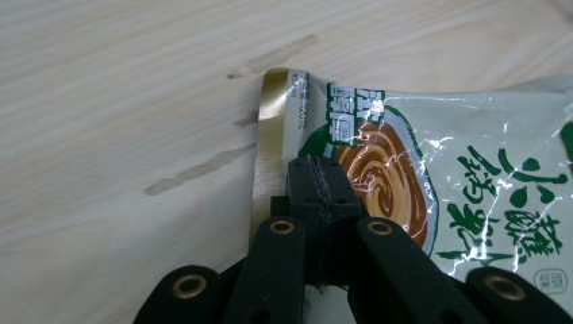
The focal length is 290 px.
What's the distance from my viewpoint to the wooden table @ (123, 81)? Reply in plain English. Roughly 132mm from the viewpoint.
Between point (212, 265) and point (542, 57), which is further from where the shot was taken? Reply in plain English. My answer is point (542, 57).
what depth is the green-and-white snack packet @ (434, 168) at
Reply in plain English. I'd estimate 129mm.
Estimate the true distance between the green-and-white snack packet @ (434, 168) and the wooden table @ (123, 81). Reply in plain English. I'd say 145mm.
